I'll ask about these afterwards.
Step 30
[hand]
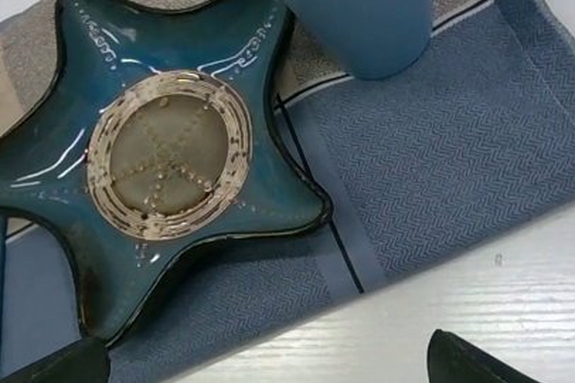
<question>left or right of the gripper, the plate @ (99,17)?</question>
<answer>left</answer>
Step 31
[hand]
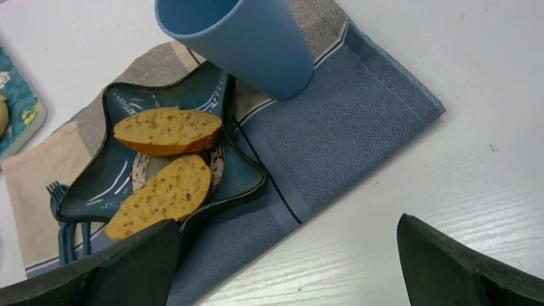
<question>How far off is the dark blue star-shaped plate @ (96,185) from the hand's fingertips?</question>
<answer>11.5 in</answer>
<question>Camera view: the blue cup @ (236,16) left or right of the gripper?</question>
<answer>left</answer>
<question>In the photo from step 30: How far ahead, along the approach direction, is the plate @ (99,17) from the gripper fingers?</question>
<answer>9.8 in</answer>
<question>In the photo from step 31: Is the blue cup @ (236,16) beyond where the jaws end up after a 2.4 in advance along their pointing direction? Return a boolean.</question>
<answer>true</answer>
